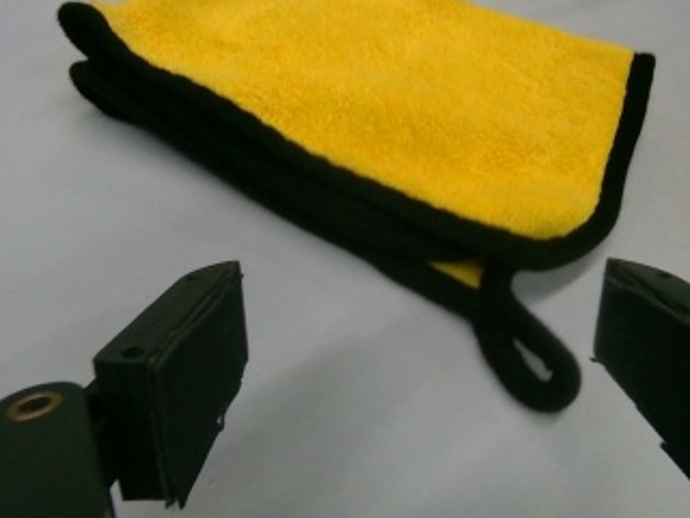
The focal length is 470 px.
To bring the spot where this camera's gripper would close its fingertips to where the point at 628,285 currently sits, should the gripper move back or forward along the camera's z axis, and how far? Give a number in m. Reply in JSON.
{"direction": "back", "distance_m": 0.029}

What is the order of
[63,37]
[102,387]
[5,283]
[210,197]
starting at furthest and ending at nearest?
1. [63,37]
2. [210,197]
3. [5,283]
4. [102,387]

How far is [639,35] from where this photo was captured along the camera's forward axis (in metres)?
0.26

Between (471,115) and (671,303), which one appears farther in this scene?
(471,115)

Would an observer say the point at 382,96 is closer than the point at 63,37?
Yes

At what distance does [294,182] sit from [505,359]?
0.09 meters

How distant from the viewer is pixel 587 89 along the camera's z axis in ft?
0.65

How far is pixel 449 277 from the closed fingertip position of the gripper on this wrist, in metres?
0.04

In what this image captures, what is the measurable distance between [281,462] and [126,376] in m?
0.07

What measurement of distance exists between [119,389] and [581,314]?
0.450 feet

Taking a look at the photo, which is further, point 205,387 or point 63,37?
point 63,37

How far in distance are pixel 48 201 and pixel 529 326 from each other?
0.16 meters

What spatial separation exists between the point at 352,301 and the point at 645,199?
0.13m

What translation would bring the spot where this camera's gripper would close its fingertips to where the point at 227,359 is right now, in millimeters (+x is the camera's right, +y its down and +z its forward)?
(-38, 12, -26)

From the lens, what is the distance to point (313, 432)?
0.12 meters

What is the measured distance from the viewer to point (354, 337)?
13.8cm

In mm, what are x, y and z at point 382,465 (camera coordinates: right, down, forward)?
(10, 52, 118)

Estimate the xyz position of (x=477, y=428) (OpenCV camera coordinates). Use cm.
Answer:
(3.6, 4.6, 12.5)

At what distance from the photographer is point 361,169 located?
0.16 meters

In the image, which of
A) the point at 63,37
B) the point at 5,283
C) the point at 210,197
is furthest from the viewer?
the point at 63,37

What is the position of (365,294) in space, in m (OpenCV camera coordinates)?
(0.007, 0.011, 0.146)

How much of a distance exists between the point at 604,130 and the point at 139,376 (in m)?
0.19

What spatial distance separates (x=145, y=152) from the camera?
17.2 centimetres

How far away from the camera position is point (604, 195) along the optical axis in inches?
6.45

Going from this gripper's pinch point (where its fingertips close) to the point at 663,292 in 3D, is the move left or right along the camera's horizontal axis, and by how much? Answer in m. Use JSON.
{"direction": "right", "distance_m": 0.037}

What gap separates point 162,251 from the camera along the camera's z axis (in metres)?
0.15

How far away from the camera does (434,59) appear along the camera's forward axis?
0.20 meters
